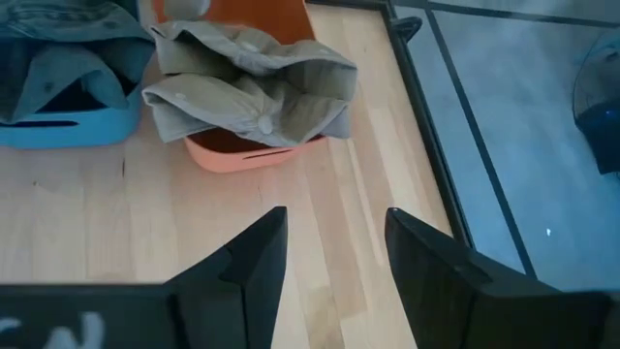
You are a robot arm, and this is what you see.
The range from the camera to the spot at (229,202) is 16.8 inches.
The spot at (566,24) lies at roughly 106.0 inches from the camera.
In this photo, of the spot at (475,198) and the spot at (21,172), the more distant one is the spot at (475,198).
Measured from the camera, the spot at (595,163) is 87.9 inches away.
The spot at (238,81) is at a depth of 12.4 inches.
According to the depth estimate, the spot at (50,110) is 10.9 inches from the camera.
